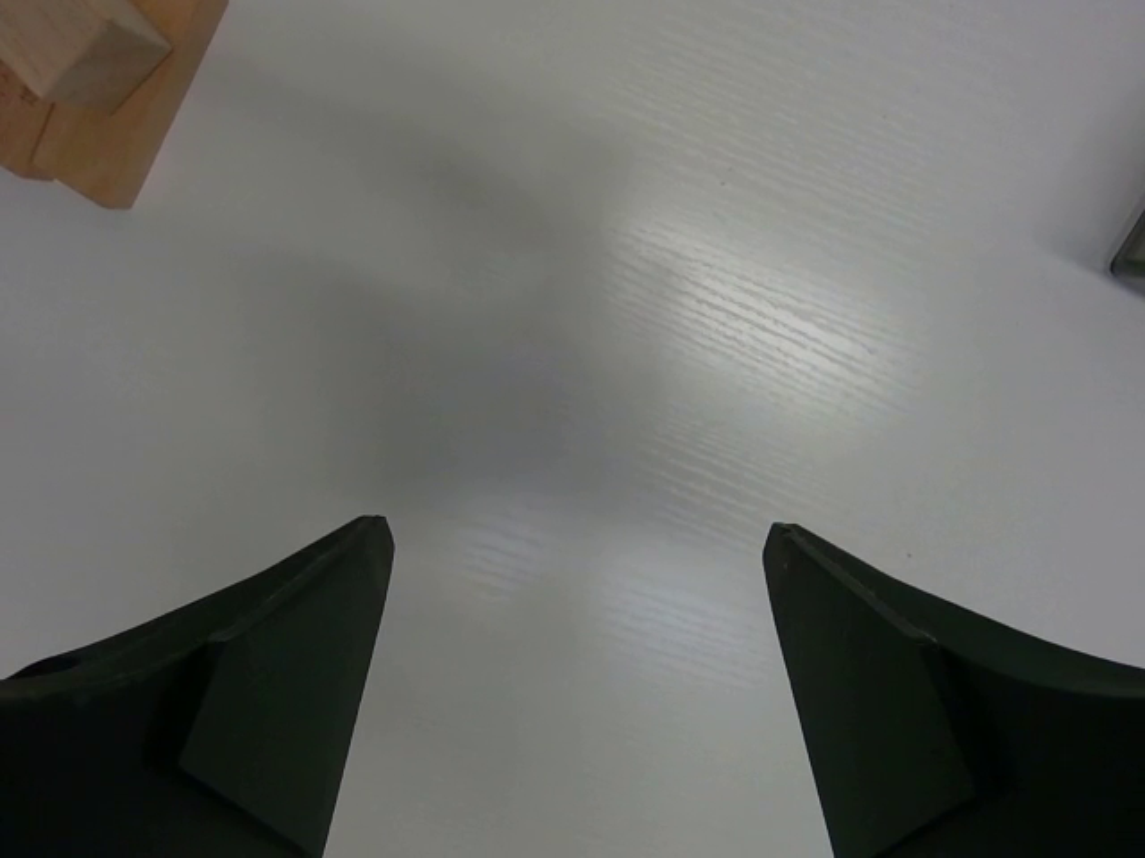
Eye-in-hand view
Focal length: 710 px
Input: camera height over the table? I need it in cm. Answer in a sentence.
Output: It's 24.2 cm up.
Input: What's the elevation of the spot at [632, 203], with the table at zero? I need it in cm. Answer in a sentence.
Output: It's 0.0 cm up.
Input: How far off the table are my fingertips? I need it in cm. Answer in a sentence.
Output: I'd estimate 10.4 cm.
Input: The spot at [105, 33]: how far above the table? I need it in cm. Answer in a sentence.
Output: Its height is 4.0 cm.
